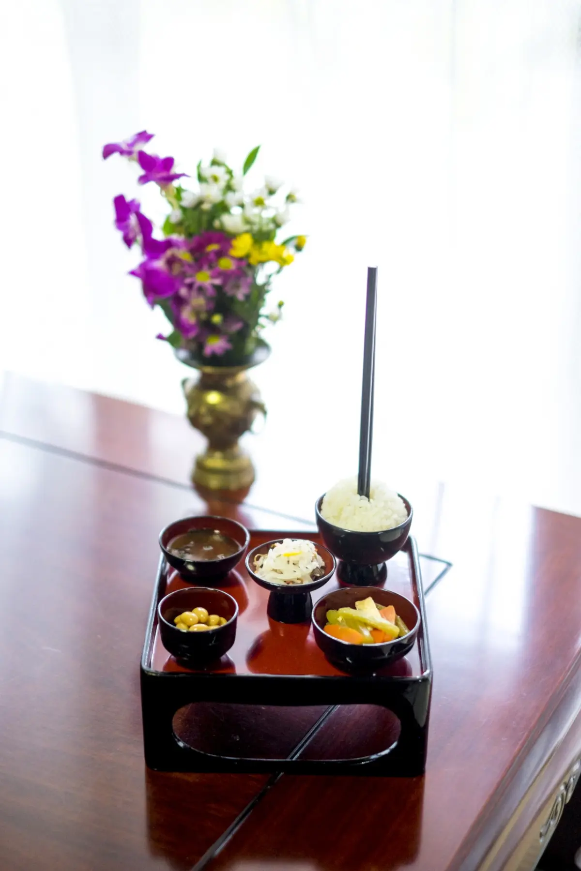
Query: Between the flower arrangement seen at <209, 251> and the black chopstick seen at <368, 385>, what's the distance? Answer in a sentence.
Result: The distance is about 24.7 centimetres.
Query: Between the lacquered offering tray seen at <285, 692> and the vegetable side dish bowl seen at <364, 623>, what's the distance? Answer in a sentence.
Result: The distance is about 7.4 centimetres.
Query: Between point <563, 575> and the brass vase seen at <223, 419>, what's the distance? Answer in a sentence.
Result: The distance is about 34.9 centimetres.
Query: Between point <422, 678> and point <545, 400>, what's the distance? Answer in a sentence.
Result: The distance is about 84.0 centimetres.
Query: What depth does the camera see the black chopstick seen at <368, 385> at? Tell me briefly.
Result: Estimated at 101.3 centimetres.
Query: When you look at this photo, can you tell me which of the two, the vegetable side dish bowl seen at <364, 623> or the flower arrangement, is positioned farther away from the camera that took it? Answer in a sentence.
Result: It's the flower arrangement.
